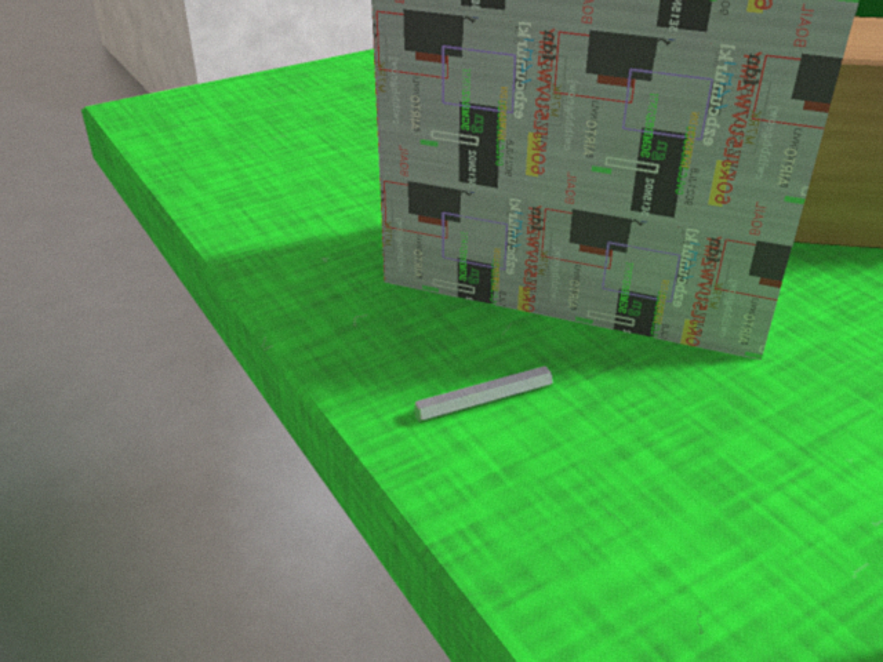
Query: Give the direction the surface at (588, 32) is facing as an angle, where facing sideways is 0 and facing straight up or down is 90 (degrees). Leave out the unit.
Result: 0
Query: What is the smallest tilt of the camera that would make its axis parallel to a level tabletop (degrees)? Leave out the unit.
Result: 36
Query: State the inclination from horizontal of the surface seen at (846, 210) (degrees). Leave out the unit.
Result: 90
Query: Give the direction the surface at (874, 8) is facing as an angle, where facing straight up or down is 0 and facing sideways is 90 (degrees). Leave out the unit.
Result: 54
